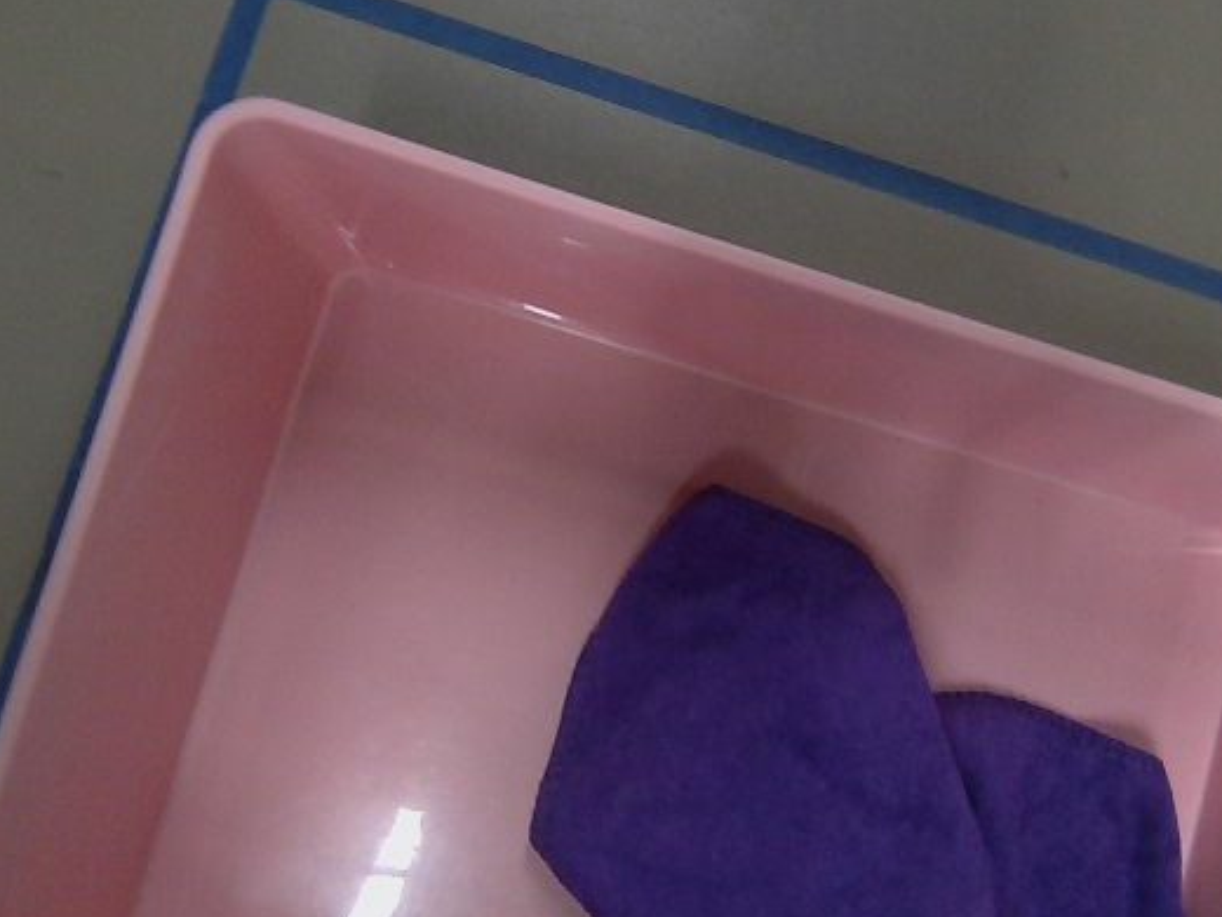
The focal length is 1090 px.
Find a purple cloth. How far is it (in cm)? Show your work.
Location: (795, 767)
Edges: (555, 745), (1124, 745)
Size in the image = 1124 - 555 = 569 px
True size ≈ 17.3 cm
Distance from the camera = focal length * true size / size in the image = 1090 * 17.3 / 569 = 33.1 cm
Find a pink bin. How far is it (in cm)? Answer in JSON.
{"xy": [257, 203], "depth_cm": 25.4}
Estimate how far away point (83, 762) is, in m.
0.25
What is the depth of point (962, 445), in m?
0.33
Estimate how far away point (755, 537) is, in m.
0.33
